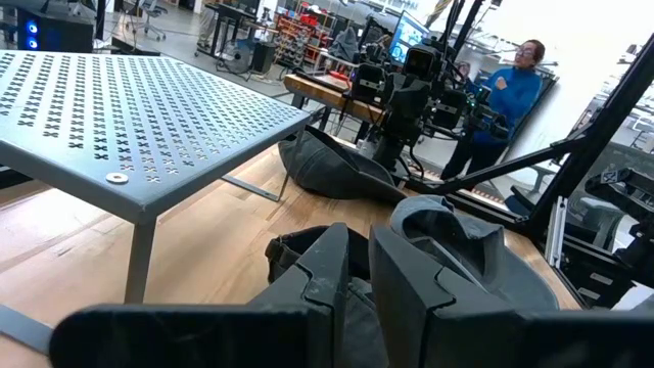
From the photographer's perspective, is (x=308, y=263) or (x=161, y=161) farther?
(x=161, y=161)

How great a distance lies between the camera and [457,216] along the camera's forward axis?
53.9cm

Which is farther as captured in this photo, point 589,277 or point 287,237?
point 589,277

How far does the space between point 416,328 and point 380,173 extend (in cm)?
62.7

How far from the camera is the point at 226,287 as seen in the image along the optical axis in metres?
0.327

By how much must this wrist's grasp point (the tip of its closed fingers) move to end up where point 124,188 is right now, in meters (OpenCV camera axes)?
(-0.120, -0.018, 0.066)

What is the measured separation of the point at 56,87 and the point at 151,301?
189mm

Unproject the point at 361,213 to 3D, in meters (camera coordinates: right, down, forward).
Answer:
(0.057, 0.046, 0.583)

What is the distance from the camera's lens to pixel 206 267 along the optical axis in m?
0.343

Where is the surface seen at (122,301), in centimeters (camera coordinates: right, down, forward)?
(-17.2, 9.5, 27.4)

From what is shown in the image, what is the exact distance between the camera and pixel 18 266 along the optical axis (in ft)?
0.884

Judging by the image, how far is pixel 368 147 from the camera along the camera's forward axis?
2.632ft

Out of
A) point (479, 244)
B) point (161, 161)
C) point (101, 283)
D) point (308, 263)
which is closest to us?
point (308, 263)

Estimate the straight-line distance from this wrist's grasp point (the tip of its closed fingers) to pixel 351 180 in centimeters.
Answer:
45.8

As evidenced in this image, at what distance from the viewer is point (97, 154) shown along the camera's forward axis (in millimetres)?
195

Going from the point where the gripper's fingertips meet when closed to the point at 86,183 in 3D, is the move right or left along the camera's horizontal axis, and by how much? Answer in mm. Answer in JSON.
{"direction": "left", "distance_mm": 137}

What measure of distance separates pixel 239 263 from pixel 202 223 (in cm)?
8.0

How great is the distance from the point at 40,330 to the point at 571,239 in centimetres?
97.9

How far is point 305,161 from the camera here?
56.7cm

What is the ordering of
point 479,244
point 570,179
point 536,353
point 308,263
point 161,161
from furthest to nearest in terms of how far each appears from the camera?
point 570,179
point 479,244
point 161,161
point 308,263
point 536,353

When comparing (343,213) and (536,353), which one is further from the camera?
(343,213)

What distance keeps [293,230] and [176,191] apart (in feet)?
0.907

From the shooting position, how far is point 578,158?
705 mm

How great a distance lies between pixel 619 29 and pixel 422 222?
5611 millimetres

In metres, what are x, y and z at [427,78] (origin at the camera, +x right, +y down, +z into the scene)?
(0.169, -0.186, 0.566)

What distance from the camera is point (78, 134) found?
0.208 m

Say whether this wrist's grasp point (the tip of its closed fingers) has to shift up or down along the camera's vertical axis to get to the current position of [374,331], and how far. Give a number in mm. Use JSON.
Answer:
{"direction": "down", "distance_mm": 90}
